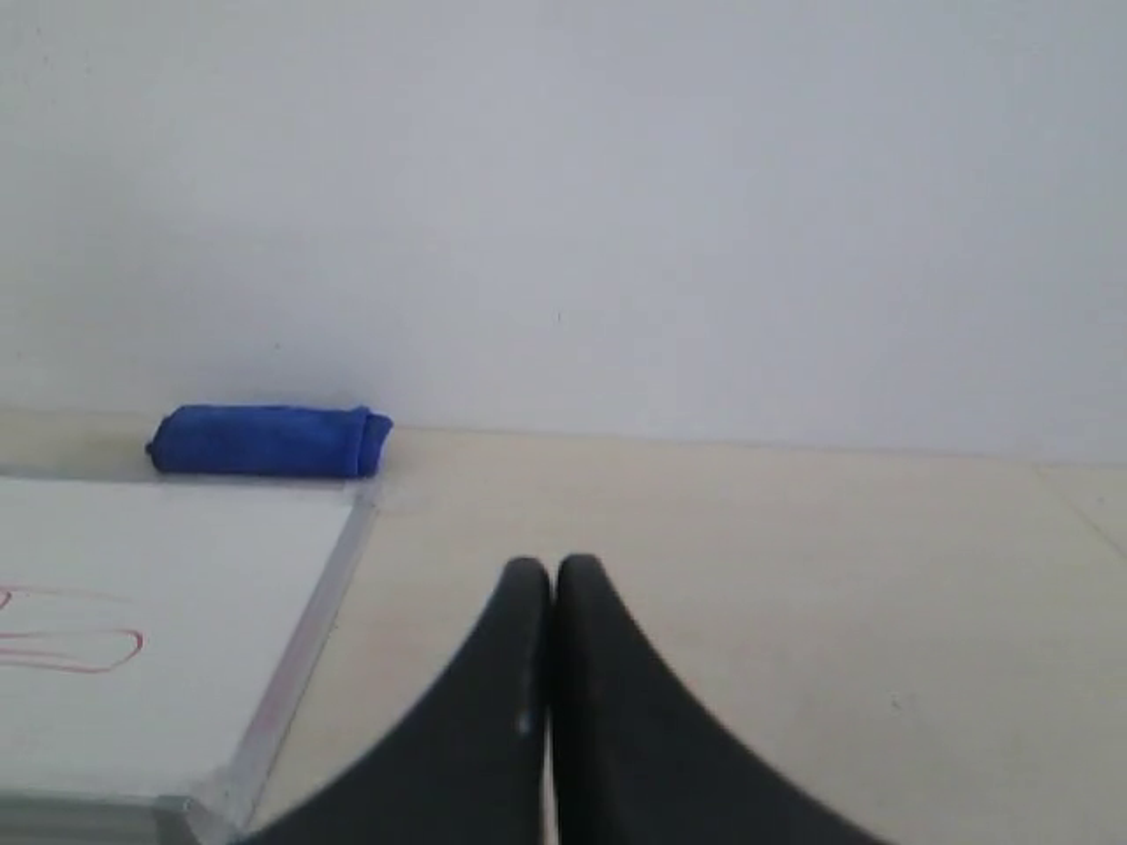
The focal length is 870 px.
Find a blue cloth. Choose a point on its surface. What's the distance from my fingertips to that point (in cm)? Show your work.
Where the fingertips would meet: pixel (557, 616), depth ≈ 12.0 cm
Blue cloth: pixel (279, 440), depth ≈ 61.1 cm
Ahead = object depth − fingertip depth = 61.1 − 12.0 = 49.1 cm
Right of the fingertips ≈ -19.7 cm
Down from the fingertips ≈ 0.6 cm
Total distance = √(ahead² + right² + down²) = √(49.1² + (-19.7)² + 0.6²) = 52.9 cm
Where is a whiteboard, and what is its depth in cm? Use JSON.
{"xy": [159, 602], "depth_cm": 47.9}
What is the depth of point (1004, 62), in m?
0.572
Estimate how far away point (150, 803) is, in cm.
33.0
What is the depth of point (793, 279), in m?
0.639
